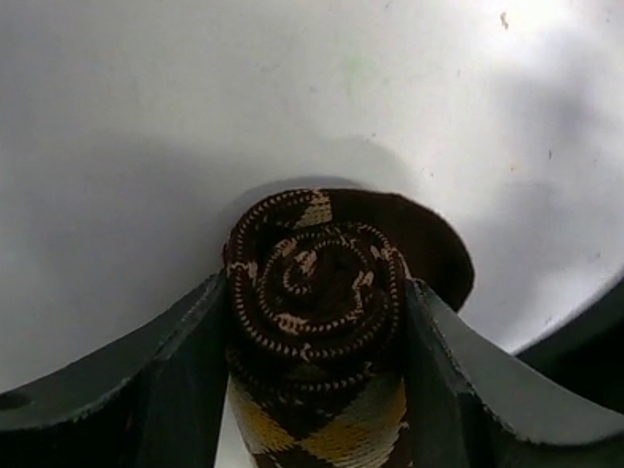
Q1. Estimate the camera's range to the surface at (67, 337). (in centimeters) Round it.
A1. 15cm

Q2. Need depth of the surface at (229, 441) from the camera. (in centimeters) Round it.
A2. 19cm

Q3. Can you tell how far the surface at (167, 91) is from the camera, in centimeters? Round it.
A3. 14cm

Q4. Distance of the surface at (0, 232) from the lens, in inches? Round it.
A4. 5in

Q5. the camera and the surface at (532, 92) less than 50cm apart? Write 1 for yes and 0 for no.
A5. 1

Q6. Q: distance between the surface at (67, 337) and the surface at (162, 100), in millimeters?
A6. 59mm

